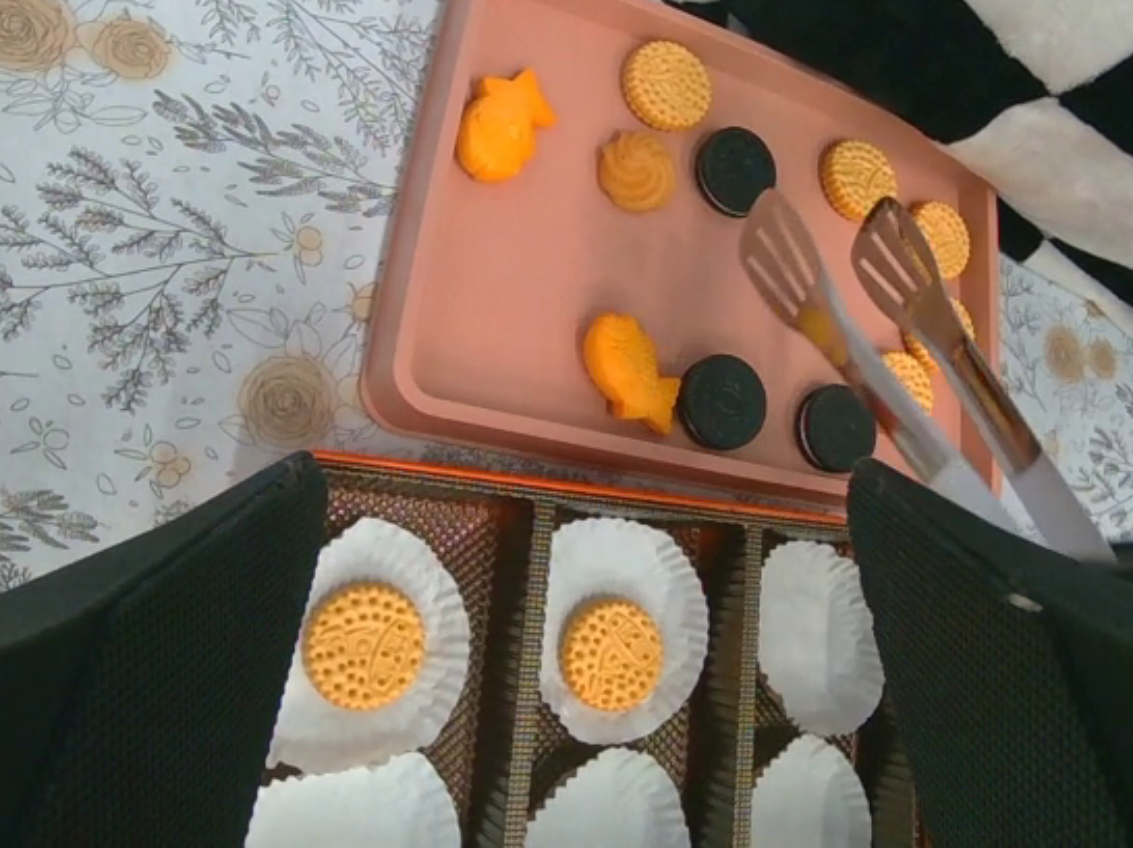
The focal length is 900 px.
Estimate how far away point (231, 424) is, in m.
0.359
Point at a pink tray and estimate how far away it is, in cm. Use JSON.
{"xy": [548, 268], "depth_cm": 41.6}
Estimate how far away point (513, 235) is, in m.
0.411
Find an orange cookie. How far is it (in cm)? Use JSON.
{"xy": [362, 643], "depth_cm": 35.1}
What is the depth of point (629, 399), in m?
0.405
